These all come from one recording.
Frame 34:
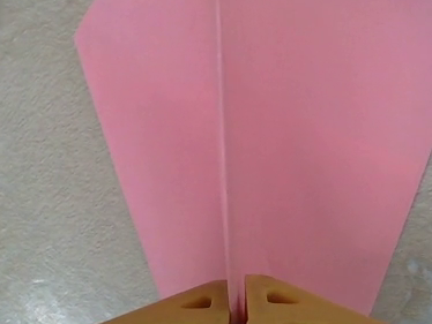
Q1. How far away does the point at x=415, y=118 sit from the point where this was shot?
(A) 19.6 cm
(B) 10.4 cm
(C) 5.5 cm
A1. B

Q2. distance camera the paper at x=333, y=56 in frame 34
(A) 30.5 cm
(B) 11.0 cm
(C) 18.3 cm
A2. B

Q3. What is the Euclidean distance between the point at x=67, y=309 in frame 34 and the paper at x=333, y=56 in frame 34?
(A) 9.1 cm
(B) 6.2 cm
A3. A

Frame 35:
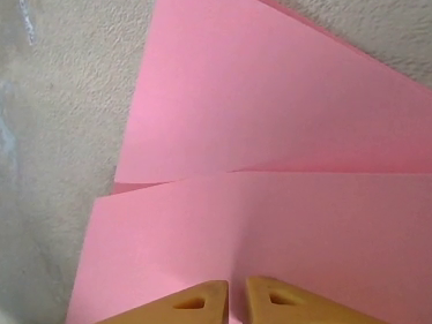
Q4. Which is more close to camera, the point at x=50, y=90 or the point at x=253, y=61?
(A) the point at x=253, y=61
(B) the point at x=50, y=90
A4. A

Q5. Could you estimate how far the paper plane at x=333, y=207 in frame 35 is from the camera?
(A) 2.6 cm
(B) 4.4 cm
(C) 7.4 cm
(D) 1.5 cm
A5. C

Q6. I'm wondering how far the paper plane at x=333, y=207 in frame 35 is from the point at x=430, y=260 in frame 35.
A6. 1.6 cm

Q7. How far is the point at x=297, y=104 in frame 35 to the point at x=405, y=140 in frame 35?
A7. 1.8 cm

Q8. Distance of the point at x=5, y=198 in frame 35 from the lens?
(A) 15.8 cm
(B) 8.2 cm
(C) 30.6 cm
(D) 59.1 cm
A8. A

